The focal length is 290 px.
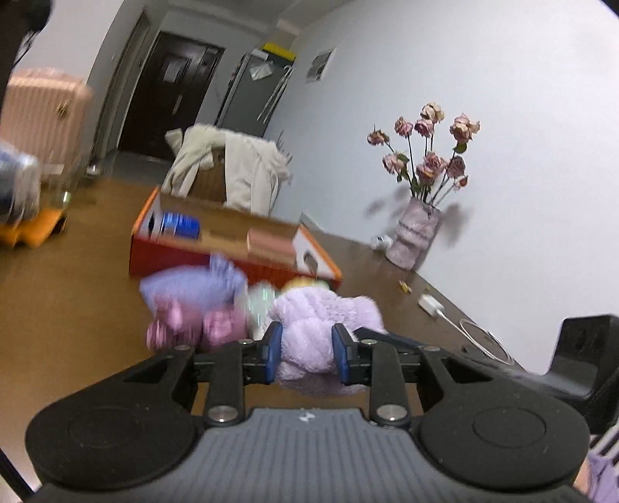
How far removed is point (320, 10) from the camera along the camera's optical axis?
7.460 ft

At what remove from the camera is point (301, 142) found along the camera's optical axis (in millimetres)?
2114

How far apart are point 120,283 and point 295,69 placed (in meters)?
3.091

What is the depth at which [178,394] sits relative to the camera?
70 mm

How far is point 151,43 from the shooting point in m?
3.069

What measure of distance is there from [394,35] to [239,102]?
1.923m

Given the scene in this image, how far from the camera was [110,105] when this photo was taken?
2789mm

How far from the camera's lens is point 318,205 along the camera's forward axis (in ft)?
5.600

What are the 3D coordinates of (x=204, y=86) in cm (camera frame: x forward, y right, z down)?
(380.7, -165.0, -275.2)

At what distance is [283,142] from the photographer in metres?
2.434

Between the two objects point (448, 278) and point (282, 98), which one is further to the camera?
point (282, 98)

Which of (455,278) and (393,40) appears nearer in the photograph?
(455,278)

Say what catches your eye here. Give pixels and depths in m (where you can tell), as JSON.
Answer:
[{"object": "lilac plush toy", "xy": [310, 329], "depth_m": 0.147}, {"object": "orange cardboard box", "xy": [232, 247]}, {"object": "brown table", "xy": [70, 310], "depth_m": 0.240}]

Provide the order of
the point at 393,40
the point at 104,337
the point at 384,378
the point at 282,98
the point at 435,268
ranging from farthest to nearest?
1. the point at 282,98
2. the point at 393,40
3. the point at 435,268
4. the point at 104,337
5. the point at 384,378

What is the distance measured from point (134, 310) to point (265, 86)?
3.101m

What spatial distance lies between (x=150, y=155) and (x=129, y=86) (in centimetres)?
125.9

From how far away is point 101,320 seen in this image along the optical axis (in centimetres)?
25.6

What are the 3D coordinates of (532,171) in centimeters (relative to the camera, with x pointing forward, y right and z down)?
(64.5, 67.1, -26.0)
